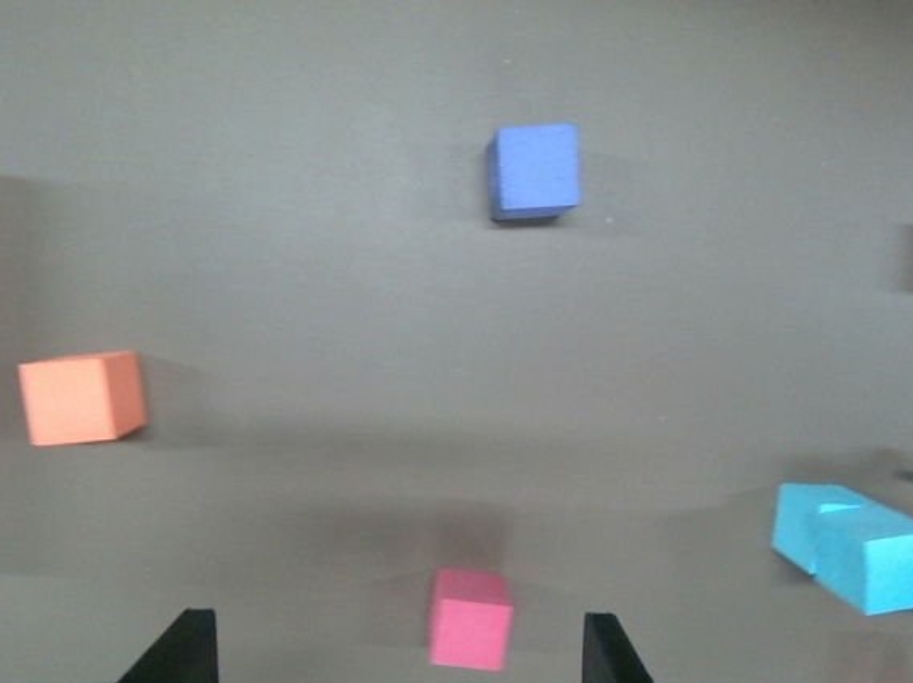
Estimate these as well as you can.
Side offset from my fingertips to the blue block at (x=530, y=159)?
Right by 7.5 centimetres.
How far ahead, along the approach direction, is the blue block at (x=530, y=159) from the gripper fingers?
31.1 centimetres.
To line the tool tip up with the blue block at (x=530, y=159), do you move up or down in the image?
Up.
